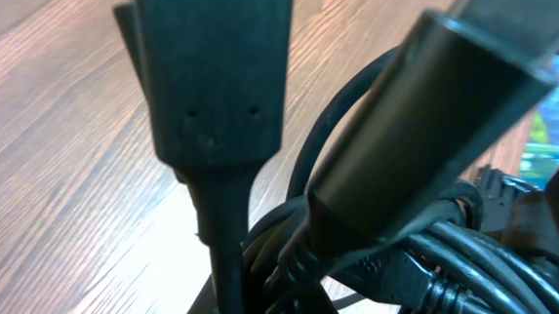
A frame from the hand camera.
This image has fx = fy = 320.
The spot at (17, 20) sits 0.493 m from the camera.
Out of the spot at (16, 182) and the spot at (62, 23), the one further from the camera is the spot at (62, 23).
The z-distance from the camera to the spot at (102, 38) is 0.507 m.
